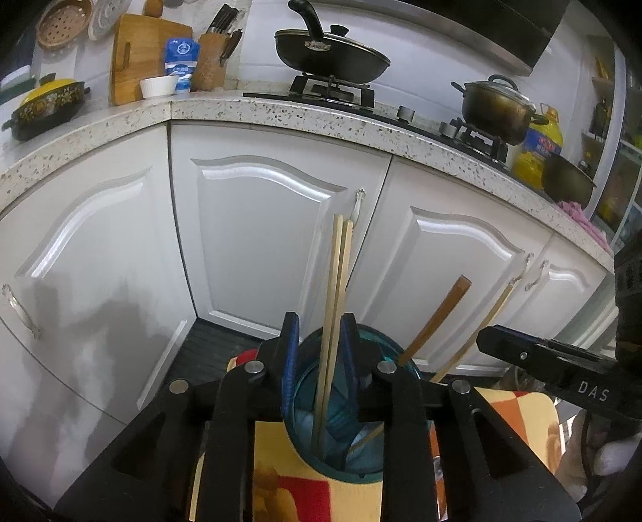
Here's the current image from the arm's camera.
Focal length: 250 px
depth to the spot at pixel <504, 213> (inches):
15.3
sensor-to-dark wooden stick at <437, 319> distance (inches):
6.4
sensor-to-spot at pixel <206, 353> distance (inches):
29.0
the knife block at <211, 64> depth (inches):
21.1
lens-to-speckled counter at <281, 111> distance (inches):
13.3
